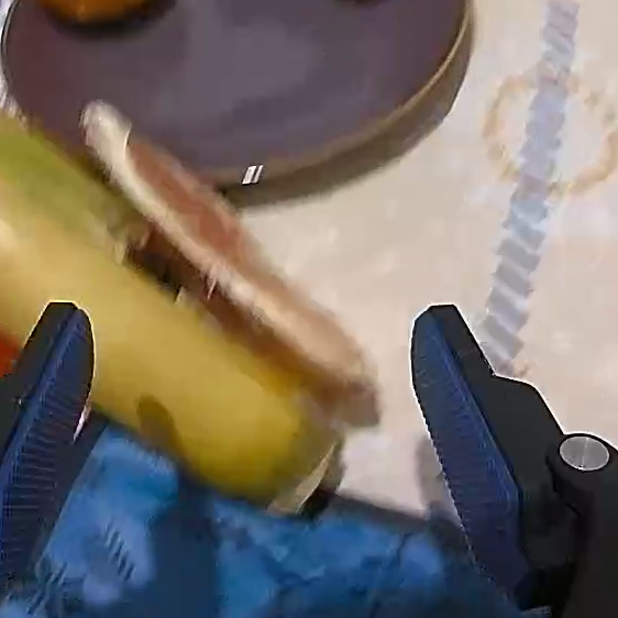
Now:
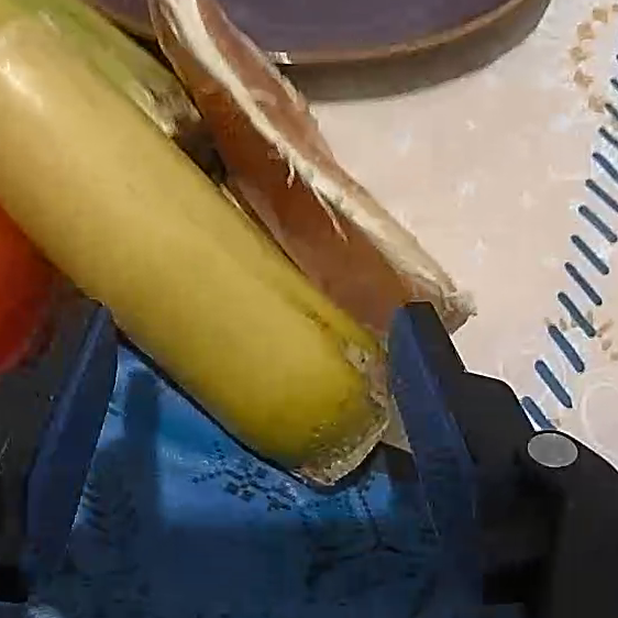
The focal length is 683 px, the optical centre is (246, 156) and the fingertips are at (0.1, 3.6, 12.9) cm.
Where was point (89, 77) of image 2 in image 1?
[53, 222]
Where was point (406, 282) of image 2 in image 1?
[312, 360]
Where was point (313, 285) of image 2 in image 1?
[254, 358]
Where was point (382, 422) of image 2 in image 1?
[323, 464]
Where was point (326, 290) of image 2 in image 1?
[265, 362]
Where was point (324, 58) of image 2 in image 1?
[255, 169]
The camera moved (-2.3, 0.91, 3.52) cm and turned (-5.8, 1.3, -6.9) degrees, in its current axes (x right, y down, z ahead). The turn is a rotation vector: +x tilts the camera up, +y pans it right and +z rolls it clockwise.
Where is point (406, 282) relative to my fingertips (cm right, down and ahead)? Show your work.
In image 1: (312, 360)
Lens distortion: small
Corrected for the turn = (312, 360) rotated by (5.8, -1.3, 6.9) degrees = (275, 292)
Shift in x = 275 - 406 = -131 px
Pixels from centre = 275 - 246 = 29 px
Depth = (focal length * move right - pixels from centre * move ahead) / shift = (683 * (-2.3) - 29 * 3.52) / (-131) = (-1570.9 - 102.08) / (-131) = -1672.98 / (-131) = 12.8 cm
Right of the camera = (x - centre x) * depth / focal length = (406 - 246) * 12.8 / 683 = 3.0 cm
Down from the camera = (y - centre y) * depth / focal length = (282 - 156) * 12.8 / 683 = 2.4 cm
Offset = (right, down, depth) - fingertips = (3.0, 2.4, 12.8) - (0.1, 3.6, 12.9) = (2.9, -1.2, -0.1) cm
Would the fingertips close on that exact spot? maybe
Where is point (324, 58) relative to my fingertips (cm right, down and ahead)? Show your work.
In image 1: (255, 169)
Lens distortion: small
Corrected for the turn = (255, 169) rotated by (5.8, -1.3, 6.9) degrees = (242, 100)
Shift in x = 242 - 324 = -82 px
Pixels from centre = 242 - 246 = -4 px
Depth = (focal length * move right - pixels from centre * move ahead) / shift = (683 * (-2.3) - (-4) * 3.52) / (-82) = (-1570.9 - (-14.08)) / (-82) = -1556.82 / (-82) = 19.0 cm
Right of the camera = (x - centre x) * depth / focal length = (324 - 246) * 19.0 / 683 = 2.2 cm
Down from the camera = (y - centre y) * depth / focal length = (58 - 156) * 19.0 / 683 = -2.7 cm
Offset = (right, down, depth) - fingertips = (2.2, -2.7, 19.0) - (0.1, 3.6, 12.9) = (2.1, -6.3, 6.1) cm
Would the fingertips close on that exact spot? no
